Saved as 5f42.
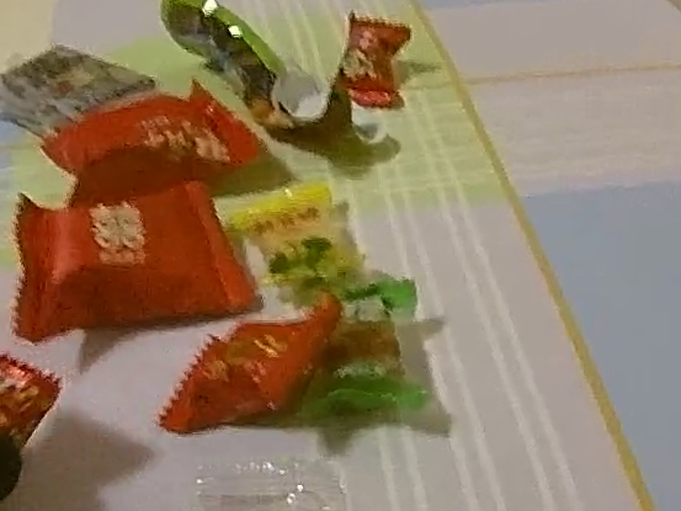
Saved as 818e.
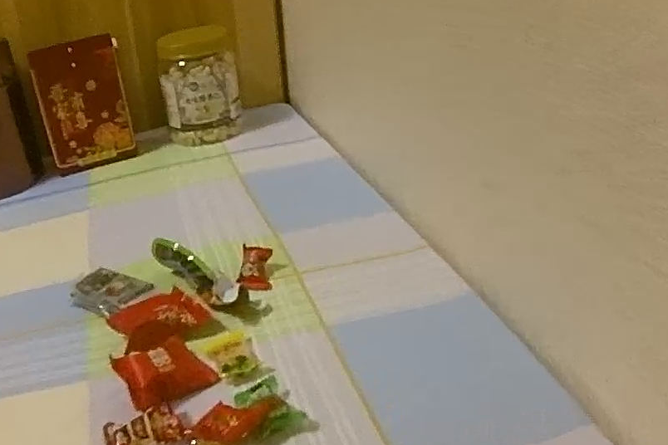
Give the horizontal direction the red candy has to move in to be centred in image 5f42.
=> Right
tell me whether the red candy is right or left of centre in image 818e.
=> Left
